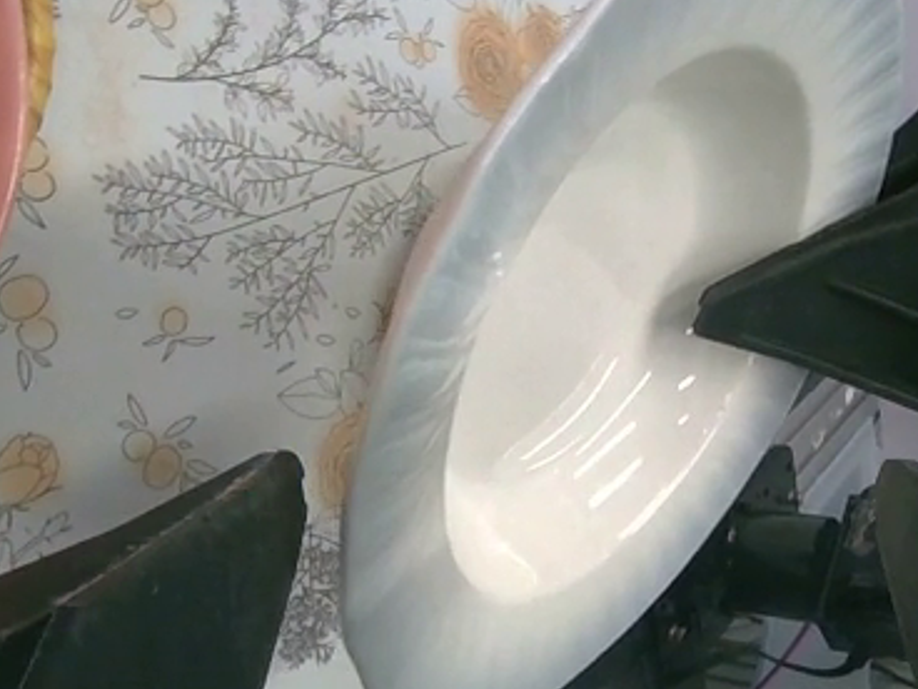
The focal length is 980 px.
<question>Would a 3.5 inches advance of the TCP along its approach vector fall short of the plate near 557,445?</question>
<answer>nope</answer>
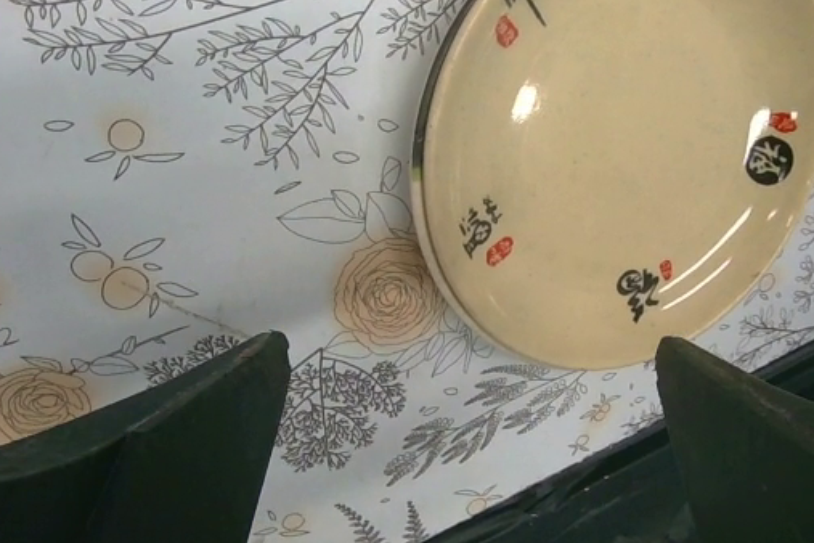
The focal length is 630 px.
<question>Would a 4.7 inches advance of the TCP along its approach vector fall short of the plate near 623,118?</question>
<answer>nope</answer>
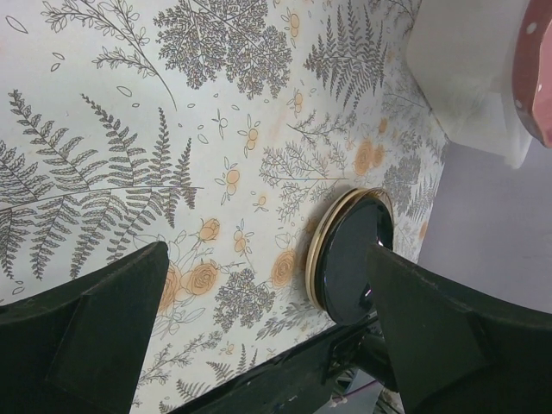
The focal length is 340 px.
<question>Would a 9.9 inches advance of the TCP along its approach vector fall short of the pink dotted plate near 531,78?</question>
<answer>nope</answer>
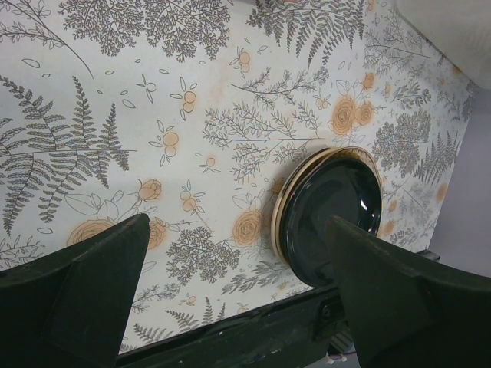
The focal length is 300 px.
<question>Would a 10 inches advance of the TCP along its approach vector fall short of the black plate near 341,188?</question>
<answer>nope</answer>
